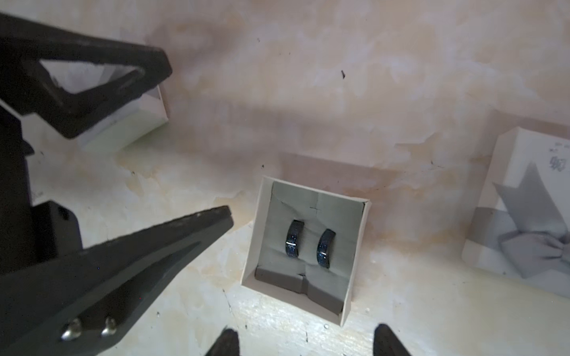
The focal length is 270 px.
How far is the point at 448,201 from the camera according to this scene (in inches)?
6.50

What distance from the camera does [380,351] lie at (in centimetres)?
8.5

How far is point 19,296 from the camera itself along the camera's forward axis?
8.1 cm

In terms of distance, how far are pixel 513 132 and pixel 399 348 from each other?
0.135 m

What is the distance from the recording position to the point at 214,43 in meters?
0.249

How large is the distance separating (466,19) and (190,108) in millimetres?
223

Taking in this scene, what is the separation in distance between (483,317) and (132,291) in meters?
0.194

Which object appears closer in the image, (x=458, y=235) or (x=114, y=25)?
(x=458, y=235)

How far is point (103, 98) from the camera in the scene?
0.548 ft

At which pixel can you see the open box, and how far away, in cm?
(257, 234), 20.3 cm

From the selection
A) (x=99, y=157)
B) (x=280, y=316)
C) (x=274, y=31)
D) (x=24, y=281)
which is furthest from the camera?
(x=99, y=157)

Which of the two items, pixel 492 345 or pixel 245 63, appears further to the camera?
pixel 245 63

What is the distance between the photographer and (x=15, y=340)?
78 millimetres

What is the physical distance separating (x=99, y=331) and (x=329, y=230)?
0.410 ft

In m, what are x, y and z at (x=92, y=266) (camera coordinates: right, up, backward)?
(-0.062, -0.027, -0.091)

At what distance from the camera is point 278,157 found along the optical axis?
0.705ft

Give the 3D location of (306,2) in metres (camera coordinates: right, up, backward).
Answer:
(0.019, 0.130, -0.218)

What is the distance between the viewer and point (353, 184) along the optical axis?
19.0 cm
